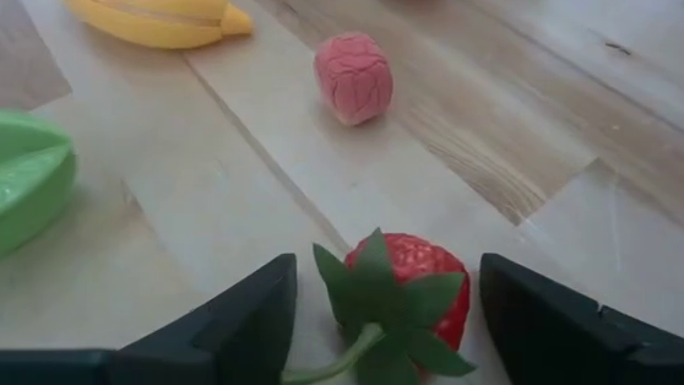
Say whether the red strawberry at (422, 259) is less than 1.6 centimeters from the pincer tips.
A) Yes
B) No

B

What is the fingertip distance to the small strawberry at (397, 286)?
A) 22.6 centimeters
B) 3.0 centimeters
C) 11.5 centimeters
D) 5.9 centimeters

B

